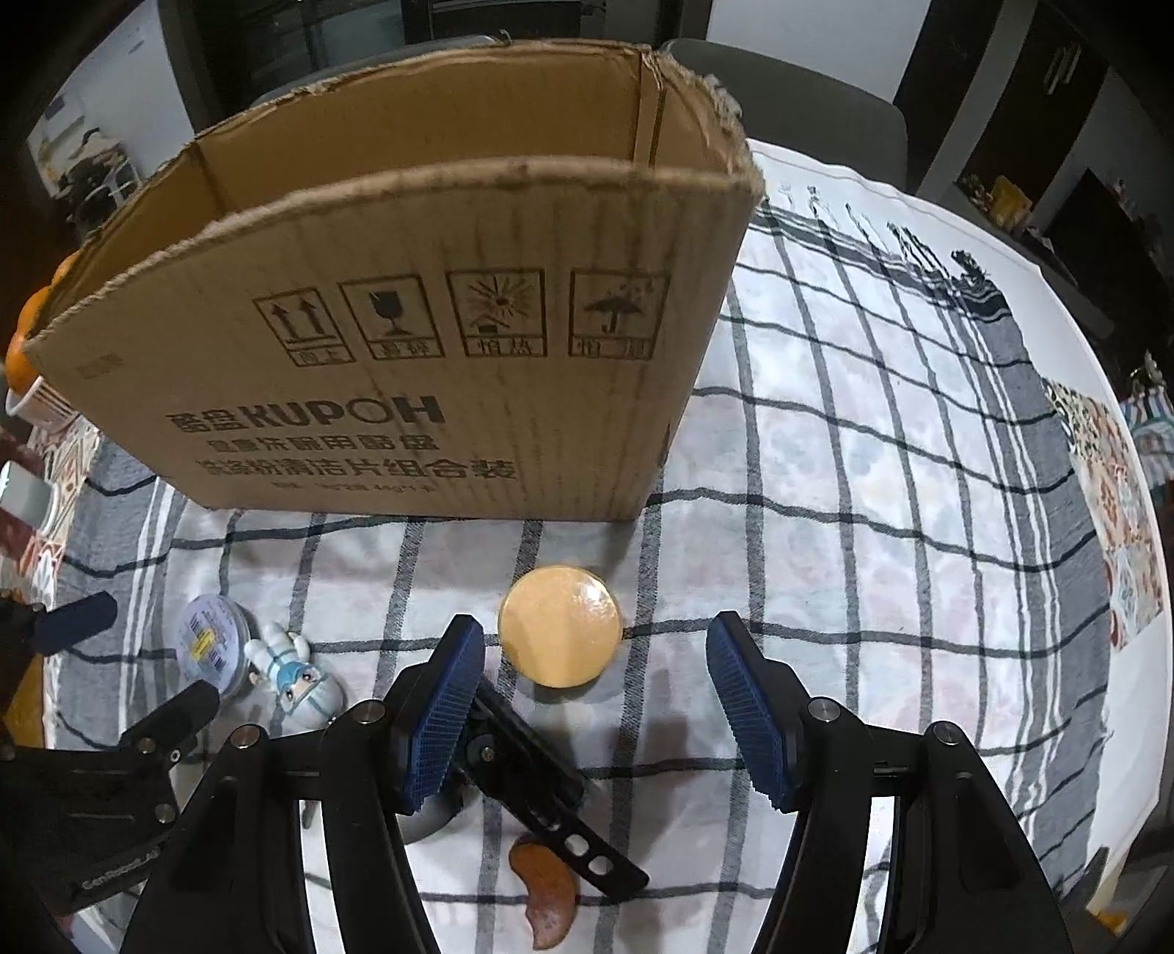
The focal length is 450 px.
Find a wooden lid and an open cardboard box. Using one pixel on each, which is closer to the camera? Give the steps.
Wooden lid: at (560, 627), depth ~ 13.9 cm
Open cardboard box: at (412, 352), depth ~ 8.5 cm
Depths: 8.5 < 13.9
Closer: open cardboard box
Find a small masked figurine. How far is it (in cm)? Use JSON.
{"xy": [296, 672], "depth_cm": 14.1}
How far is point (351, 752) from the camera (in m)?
0.06
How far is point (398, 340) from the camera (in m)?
0.08
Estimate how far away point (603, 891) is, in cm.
10.7
